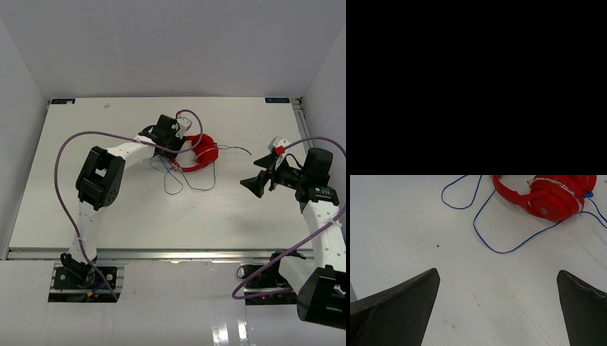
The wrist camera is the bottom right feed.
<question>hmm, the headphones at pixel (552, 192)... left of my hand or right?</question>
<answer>right</answer>
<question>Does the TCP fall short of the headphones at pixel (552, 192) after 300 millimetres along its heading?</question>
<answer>no</answer>
